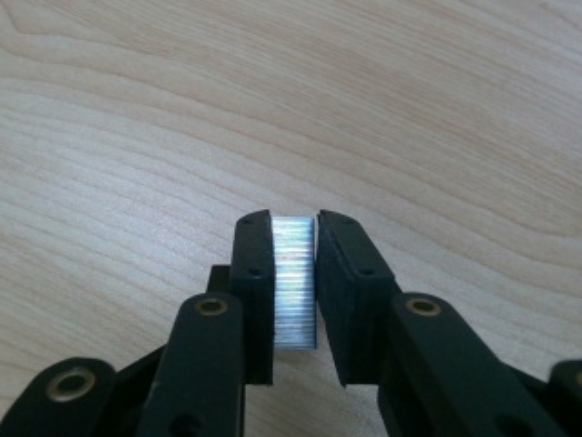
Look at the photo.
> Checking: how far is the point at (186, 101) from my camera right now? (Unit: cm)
About 14.4 centimetres.
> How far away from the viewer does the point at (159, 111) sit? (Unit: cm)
14.2 centimetres from the camera.
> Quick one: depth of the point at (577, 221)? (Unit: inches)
It's about 5.3 inches away.
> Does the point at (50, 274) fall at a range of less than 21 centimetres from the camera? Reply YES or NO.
YES
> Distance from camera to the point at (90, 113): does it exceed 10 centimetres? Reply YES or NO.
YES
